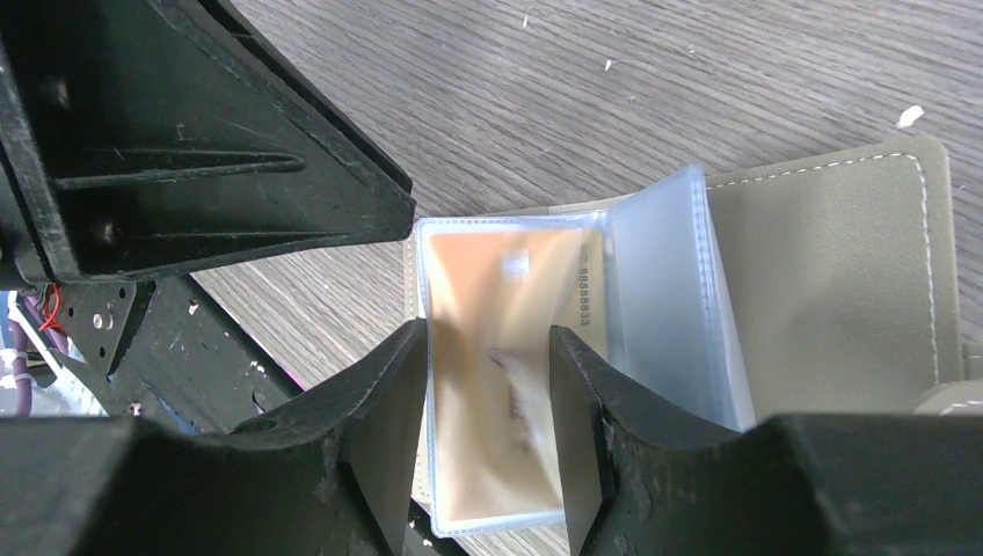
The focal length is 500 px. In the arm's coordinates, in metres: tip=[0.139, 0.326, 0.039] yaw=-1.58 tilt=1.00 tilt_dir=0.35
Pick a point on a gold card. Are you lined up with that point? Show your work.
Gold card: at (499, 279)
Going straight down, the gripper lands at: (486, 336)
Gap right in the picture ≈ 0.003 m
Gap up in the picture ≈ 0.017 m
Picture right, in the arm's axes = (cos(yaw), sin(yaw)) = (cos(-1.58), sin(-1.58)) = (-0.009, -1.000)
Picture up, in the arm's axes = (-sin(yaw), cos(yaw)) = (1.000, -0.009)
Move = gap right × picture right + gap up × picture up = 0.003 × (-0.009, -1.000) + 0.017 × (1.000, -0.009) = (0.017, -0.003) m
Target = tip + move = (0.139, 0.326) + (0.017, -0.003) = (0.156, 0.323) m
Distance to move = √(0.017² + (-0.003)²) = 0.017 m
Lined up (within 0.02 m)? 0.017 < 0.02, so yes
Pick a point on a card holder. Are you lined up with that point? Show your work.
Card holder: at (835, 266)
Going straight down, the gripper lands at: (486, 336)
Gap right in the picture ≈ 0.091 m
Gap up in the picture ≈ 0.020 m
Picture right, in the arm's axes = (cos(yaw), sin(yaw)) = (cos(-1.58), sin(-1.58)) = (-0.009, -1.000)
Picture up, in the arm's axes = (-sin(yaw), cos(yaw)) = (1.000, -0.009)
Move = gap right × picture right + gap up × picture up = 0.091 × (-0.009, -1.000) + 0.020 × (1.000, -0.009) = (0.019, -0.091) m
Target = tip + move = (0.139, 0.326) + (0.019, -0.091) = (0.158, 0.235) m
Distance to move = √(0.019² + (-0.091)²) = 0.093 m
Lined up (within 0.02 m)? 0.093 ≥ 0.02, so no
